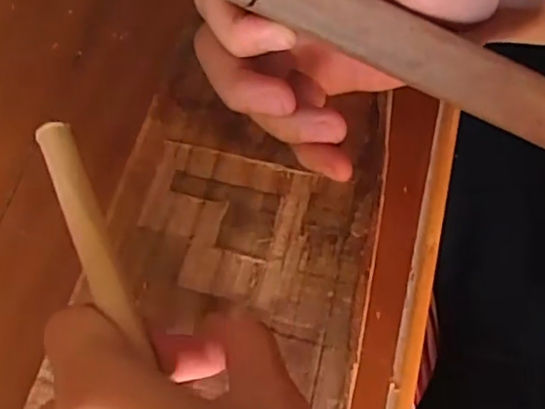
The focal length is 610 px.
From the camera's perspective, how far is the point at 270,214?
0.264m

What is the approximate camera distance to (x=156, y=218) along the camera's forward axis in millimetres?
268

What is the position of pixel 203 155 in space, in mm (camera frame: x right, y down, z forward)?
(-31, -23, 275)

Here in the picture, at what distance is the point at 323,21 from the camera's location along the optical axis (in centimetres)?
20.7

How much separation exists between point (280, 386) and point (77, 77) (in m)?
0.214

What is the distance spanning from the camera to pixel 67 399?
0.165 meters

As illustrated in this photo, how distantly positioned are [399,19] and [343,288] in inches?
4.29

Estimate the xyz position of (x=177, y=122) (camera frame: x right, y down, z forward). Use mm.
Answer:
(-44, -38, 278)

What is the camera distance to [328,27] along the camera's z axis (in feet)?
0.682

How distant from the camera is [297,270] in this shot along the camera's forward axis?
0.847 feet

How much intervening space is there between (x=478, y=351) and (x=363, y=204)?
182 millimetres

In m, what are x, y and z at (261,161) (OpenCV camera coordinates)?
(-0.005, -0.020, 0.273)

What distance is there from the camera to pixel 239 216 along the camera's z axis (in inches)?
10.43

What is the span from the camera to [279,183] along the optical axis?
271 mm

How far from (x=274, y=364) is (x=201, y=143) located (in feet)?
0.365

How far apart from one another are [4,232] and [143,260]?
88 millimetres

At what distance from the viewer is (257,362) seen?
20.3 centimetres
